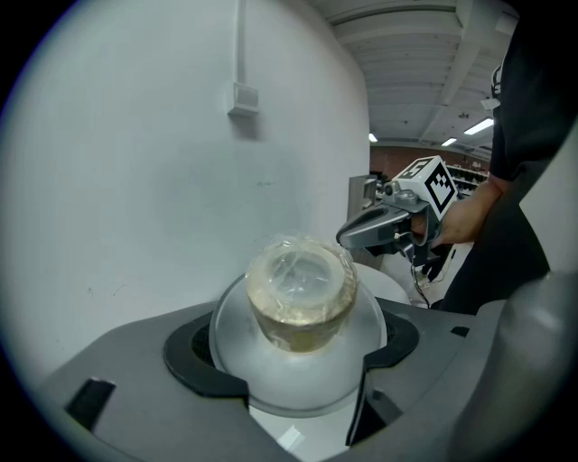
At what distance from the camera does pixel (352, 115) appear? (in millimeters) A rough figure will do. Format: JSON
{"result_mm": 957}

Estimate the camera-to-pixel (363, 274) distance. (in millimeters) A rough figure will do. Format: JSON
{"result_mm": 462}

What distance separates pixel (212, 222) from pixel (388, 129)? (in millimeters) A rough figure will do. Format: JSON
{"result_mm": 5649}

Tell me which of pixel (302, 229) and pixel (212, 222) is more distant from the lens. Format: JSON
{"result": "pixel (302, 229)"}

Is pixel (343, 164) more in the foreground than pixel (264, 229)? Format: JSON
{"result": false}

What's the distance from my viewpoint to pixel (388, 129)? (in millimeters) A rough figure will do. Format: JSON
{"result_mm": 3317}

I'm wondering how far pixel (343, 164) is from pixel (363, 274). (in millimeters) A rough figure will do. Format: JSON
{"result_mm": 859}

